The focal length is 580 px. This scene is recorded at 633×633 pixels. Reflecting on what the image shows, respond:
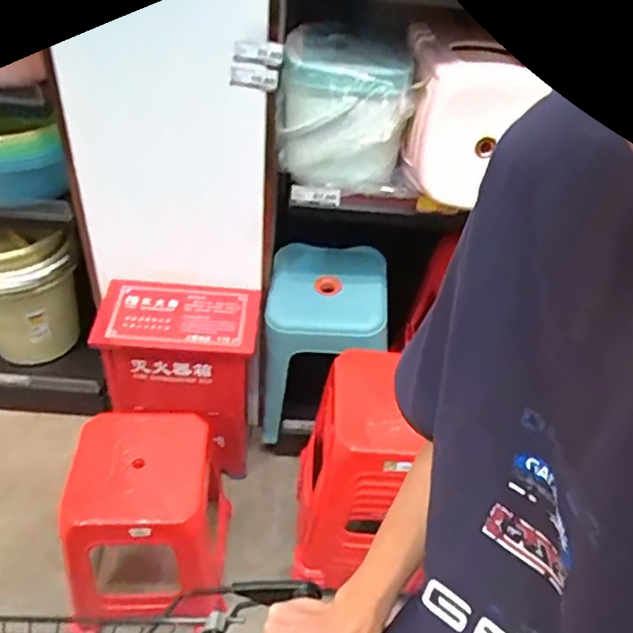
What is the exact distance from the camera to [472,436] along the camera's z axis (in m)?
0.368

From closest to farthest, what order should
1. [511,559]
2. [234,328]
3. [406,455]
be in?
[511,559] < [406,455] < [234,328]

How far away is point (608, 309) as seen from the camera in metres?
0.243

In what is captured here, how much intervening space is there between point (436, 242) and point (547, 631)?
1430 millimetres

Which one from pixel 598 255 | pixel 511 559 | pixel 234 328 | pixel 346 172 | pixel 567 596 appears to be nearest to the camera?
pixel 598 255

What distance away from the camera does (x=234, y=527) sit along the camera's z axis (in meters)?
1.677

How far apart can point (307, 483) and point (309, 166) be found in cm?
76.8

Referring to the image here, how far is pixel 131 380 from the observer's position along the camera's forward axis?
1464 mm

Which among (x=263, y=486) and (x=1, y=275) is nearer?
(x=1, y=275)

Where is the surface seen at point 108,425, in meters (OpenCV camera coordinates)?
(-0.467, 0.244, 1.299)

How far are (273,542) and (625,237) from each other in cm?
166.1

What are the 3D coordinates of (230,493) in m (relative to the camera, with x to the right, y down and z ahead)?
(-0.251, 0.519, 1.693)

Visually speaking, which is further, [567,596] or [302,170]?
[302,170]

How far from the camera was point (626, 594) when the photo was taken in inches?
10.10

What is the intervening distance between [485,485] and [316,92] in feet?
3.139

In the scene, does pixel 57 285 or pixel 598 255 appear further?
pixel 57 285

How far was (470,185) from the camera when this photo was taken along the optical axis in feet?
4.051

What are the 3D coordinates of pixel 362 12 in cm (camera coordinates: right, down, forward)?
(10.4, -68.7, 130.6)

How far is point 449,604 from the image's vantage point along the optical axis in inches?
15.00

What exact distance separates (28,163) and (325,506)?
37.90 inches

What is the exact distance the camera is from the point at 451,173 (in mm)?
1204

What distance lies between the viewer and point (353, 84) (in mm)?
1151

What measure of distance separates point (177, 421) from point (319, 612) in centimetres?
84.9
